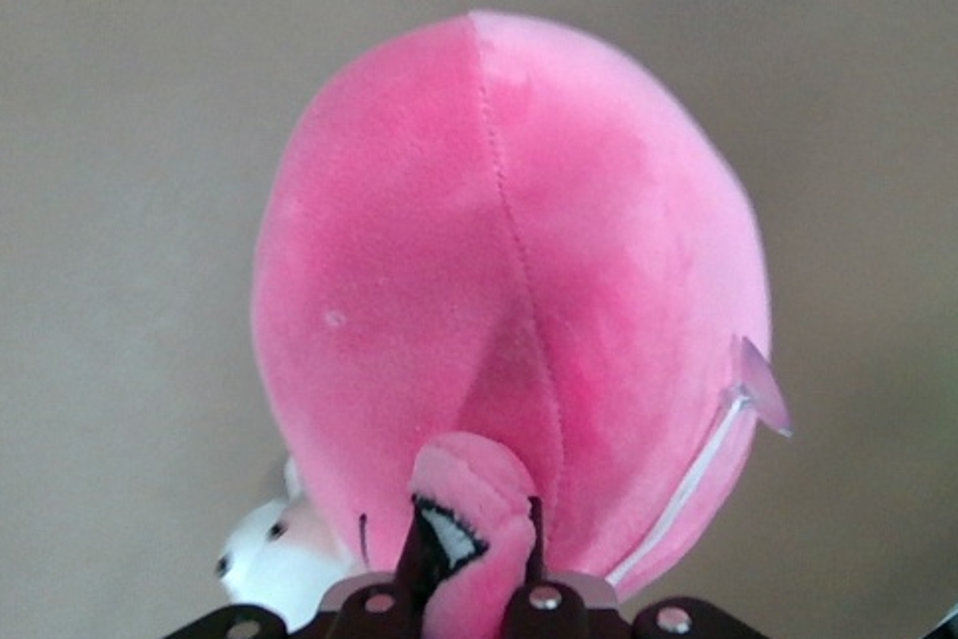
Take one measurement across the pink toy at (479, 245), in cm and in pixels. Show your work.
Real size ≈ 13.3 cm
Edge pixels: (383, 45), (642, 583)
Size in pixels = √((642 − 383)² + (583 − 45)²) = 597 px
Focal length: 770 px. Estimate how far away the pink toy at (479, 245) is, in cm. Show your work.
Depth = focal length × real size / size in pixels = 770 × 13.3 / 597 = 17.2 cm
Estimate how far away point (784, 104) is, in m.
0.539
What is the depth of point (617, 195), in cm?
17.2
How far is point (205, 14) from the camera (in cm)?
49.3
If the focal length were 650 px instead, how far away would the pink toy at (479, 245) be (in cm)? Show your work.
Depth = focal length × real size / size in pixels = 650 × 13.3 / 597 = 14.5 cm
